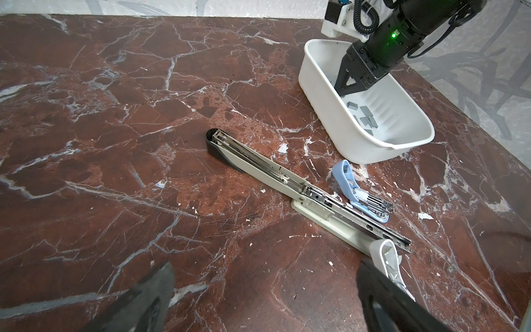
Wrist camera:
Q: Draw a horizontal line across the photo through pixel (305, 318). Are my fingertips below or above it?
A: above
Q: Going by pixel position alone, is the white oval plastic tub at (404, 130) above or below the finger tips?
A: above
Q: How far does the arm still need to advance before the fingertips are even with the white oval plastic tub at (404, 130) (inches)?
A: 10.3 in
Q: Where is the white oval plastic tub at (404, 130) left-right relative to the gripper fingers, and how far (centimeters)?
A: 25.8 cm right
